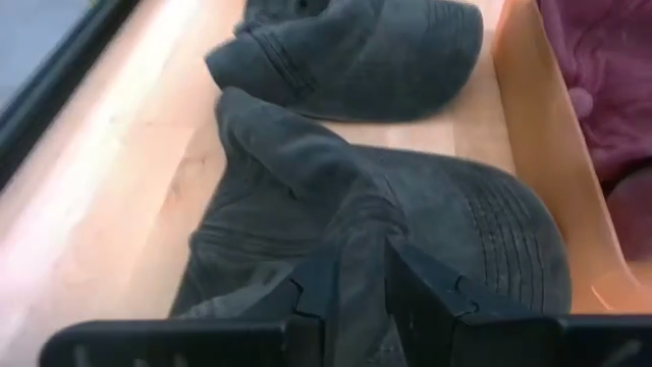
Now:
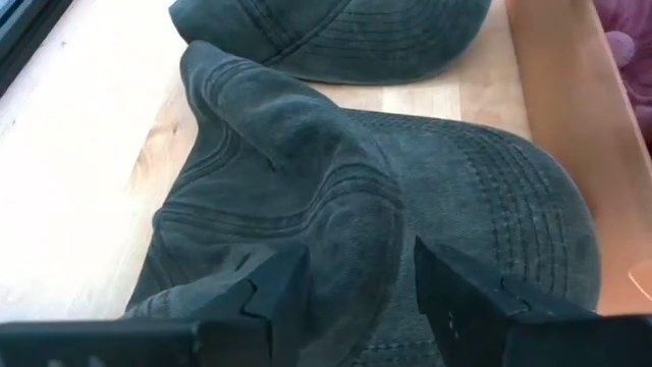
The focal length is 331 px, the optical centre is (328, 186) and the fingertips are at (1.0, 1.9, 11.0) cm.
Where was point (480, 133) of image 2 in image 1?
[472, 168]
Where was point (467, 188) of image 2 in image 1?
[460, 216]
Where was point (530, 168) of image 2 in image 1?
[513, 199]
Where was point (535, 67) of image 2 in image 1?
[517, 112]
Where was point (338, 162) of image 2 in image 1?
[355, 194]
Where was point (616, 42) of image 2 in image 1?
[579, 97]
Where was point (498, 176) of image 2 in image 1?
[486, 206]
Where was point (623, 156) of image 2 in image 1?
[584, 192]
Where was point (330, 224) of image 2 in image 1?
[349, 245]
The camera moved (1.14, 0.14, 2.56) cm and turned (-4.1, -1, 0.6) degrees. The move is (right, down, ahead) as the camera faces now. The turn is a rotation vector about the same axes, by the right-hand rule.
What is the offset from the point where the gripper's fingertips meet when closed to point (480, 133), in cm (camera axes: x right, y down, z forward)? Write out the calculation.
In image 1: (472, 168)
Lens distortion: small, but there's too little parallax to triangulate reliably
Estimated depth ≈ 14.0 cm
Right of the camera = (x - centre x) · depth / focal length = (480 - 328) · 14.0 / 331 = 6.4 cm
Down from the camera = (y - centre y) · depth / focal length = (133 - 186) · 14.0 / 331 = -2.2 cm
From the fingertips = (right, down, depth) - fingertips = (6.4, -2.2, 14.0) - (1.0, 1.9, 11.0) = (5.4, -4.1, 3.0) cm
Between the fingers? no
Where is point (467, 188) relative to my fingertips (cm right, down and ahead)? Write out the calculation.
In image 1: (460, 216)
Lens distortion: small
With the camera's turn undone = (460, 216) rotated by (4.1, 1, -0.6) degrees = (466, 191)
Shift in y = 191 - 188 = 3 px, too small to triangulate
Estimated depth ≈ 12.2 cm
Right of the camera = (x - centre x) · depth / focal length = (467 - 328) · 12.2 / 331 = 5.1 cm
Down from the camera = (y - centre y) · depth / focal length = (188 - 186) · 12.2 / 331 = 0.1 cm
From the fingertips = (right, down, depth) - fingertips = (5.1, 0.1, 12.2) - (1.0, 1.9, 11.0) = (4.1, -1.8, 1.2) cm
Between the fingers? no
